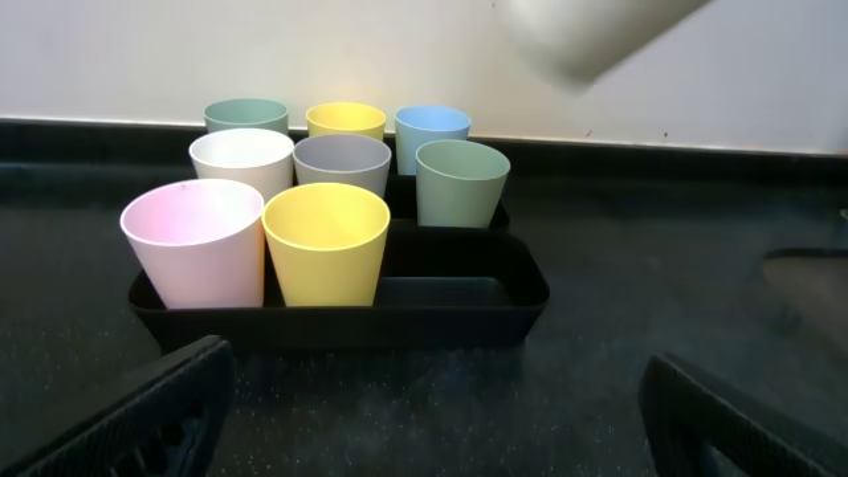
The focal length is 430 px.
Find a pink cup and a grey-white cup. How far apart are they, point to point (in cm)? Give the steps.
Pink cup: pixel (190, 224), depth ≈ 26.6 cm
Grey-white cup: pixel (337, 158), depth ≈ 35.4 cm
Gap across the image ≈ 9.5 cm
Depth gap = 35.4 - 26.6 = 8.8 cm
Total distance = √(gap across the image² + depth gap²) = √(9.5² + 8.8²) = 12.9 cm
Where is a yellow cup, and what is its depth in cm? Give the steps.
Position in the image: (325, 217)
Opposite edges: (326, 183), (326, 305)
Size in pixels = 305 - 183 = 122 px
Actual size ≈ 7.9 cm
Distance = focal length × actual size / size in pixels = 430 × 7.9 / 122 = 27.8 cm
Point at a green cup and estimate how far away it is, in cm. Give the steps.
Position in the image: (445, 183)
Opposite edges: (417, 182), (503, 184)
Size in pixels = √((503 - 417)² + (184 - 182)²) = 86 px
Actual size ≈ 6.5 cm
Distance = focal length × actual size / size in pixels = 430 × 6.5 / 86 = 32.5 cm
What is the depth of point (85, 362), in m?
0.260
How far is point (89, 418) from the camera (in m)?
0.064
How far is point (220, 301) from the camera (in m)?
0.252
